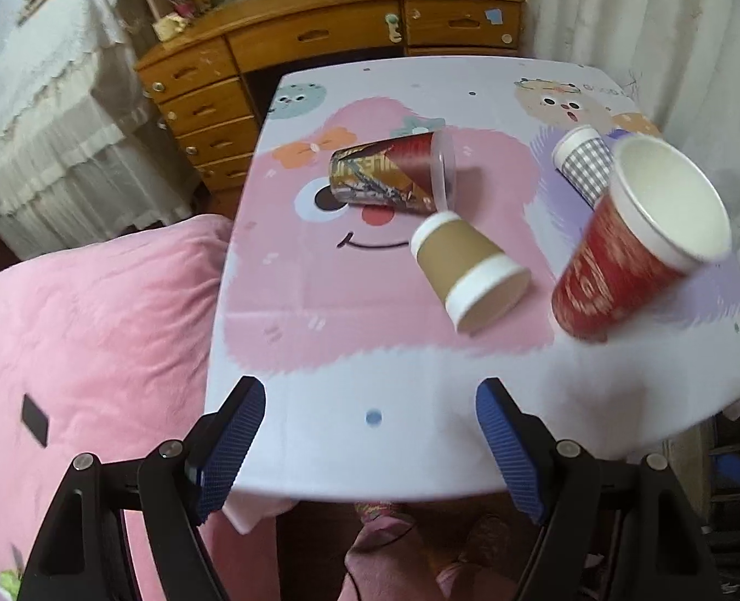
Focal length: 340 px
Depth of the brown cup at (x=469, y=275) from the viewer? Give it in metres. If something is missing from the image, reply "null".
Approximately 0.266 m.

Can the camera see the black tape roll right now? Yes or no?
No.

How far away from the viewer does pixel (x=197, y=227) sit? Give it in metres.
Approximately 0.639 m.

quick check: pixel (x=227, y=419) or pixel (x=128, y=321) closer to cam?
Pixel (x=227, y=419).

